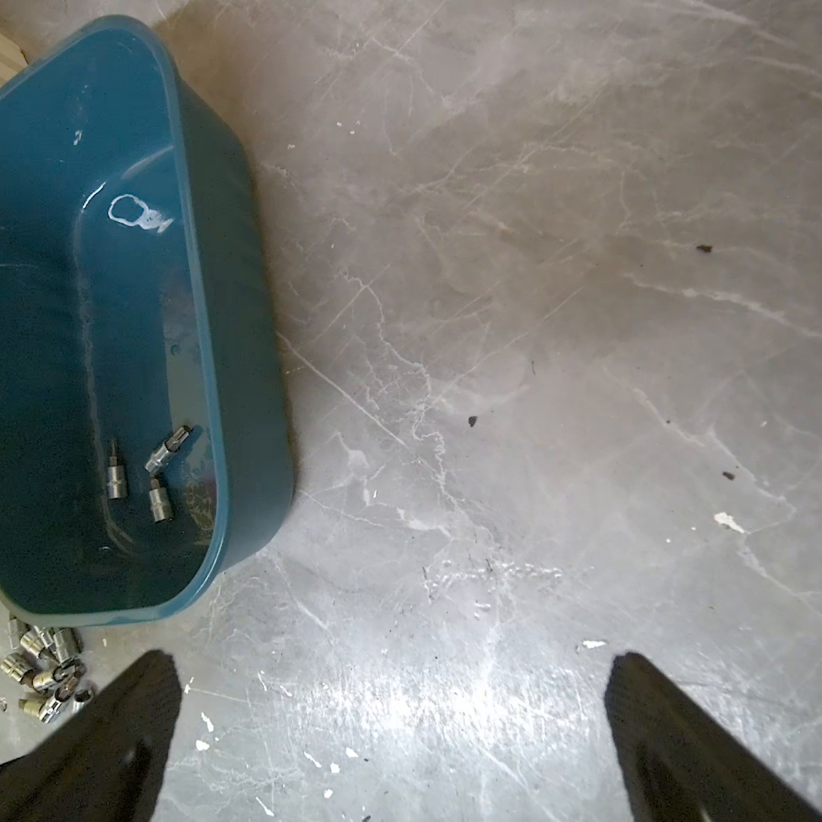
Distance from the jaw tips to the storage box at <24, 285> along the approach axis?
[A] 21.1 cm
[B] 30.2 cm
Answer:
A
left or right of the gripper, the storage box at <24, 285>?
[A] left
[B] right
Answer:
A
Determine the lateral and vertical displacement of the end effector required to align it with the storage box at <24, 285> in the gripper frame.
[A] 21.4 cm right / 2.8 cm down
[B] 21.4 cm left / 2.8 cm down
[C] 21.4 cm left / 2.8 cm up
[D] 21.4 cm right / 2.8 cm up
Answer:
C
